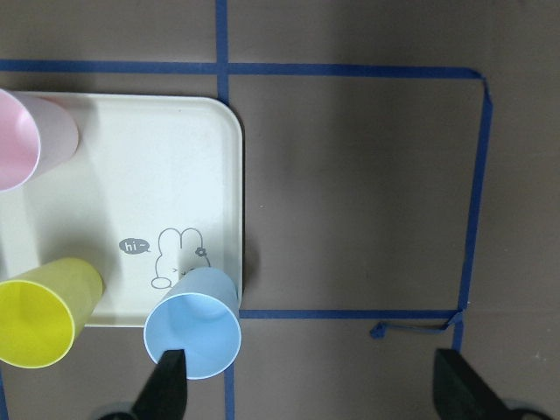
Find the depth of the surface at (350, 158).
Options: 0.38 meters | 0.10 meters | 0.15 meters | 0.24 meters
0.38 meters
From this vantage point, how far off is the surface at (4, 393)?
Options: 0.42 meters | 0.25 meters
0.42 meters
Depth reading at the surface at (413, 213)?
Options: 0.19 meters | 0.39 meters
0.39 meters
